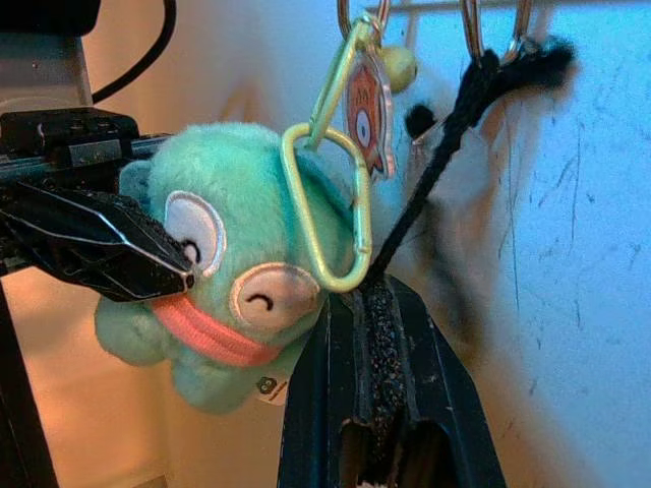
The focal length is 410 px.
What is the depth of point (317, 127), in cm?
9.6
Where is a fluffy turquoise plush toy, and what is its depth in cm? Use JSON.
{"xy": [214, 185], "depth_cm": 10.3}
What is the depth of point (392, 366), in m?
0.074
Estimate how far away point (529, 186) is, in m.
0.094
